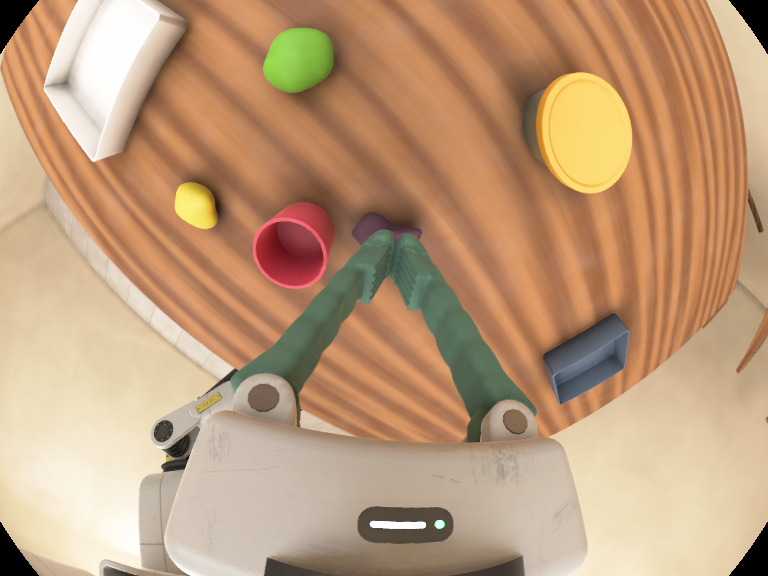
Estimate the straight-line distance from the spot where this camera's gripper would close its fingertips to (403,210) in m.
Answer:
0.07

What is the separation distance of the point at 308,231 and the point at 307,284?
52 millimetres

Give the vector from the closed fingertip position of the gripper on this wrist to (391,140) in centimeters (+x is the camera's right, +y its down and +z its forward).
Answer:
(0.0, -9.3, 1.6)

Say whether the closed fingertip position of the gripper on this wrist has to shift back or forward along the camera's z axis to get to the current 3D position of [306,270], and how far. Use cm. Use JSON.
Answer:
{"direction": "forward", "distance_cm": 5.1}

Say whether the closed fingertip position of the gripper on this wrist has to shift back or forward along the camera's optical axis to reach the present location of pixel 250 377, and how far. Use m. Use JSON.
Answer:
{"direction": "back", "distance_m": 0.105}

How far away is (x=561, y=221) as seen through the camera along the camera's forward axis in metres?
0.22

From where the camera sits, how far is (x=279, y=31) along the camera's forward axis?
0.13m

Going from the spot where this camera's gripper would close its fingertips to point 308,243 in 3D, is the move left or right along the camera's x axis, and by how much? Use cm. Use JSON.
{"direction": "left", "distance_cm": 7.4}

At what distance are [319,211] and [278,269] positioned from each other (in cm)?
6.0

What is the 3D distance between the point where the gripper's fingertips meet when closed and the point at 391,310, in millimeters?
119

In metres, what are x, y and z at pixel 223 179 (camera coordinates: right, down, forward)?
(-0.147, -0.100, 0.205)

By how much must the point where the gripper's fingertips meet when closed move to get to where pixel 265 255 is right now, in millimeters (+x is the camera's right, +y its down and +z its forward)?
(-104, -4, 32)

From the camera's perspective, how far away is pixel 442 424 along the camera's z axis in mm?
429

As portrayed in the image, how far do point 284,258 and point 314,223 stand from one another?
0.06m

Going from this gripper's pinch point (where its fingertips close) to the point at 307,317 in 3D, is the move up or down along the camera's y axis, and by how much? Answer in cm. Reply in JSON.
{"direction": "down", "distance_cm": 3.4}

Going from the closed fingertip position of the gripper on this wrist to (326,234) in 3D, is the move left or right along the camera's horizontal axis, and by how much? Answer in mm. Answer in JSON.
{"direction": "left", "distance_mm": 50}

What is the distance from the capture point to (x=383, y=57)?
15.2 centimetres

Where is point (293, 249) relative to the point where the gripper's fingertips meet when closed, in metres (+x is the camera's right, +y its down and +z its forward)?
(-0.090, -0.013, 0.064)

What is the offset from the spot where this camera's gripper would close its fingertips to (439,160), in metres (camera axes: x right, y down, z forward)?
(0.039, -0.080, 0.023)

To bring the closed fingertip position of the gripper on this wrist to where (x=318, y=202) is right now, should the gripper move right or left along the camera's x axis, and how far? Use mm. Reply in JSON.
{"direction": "left", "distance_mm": 62}
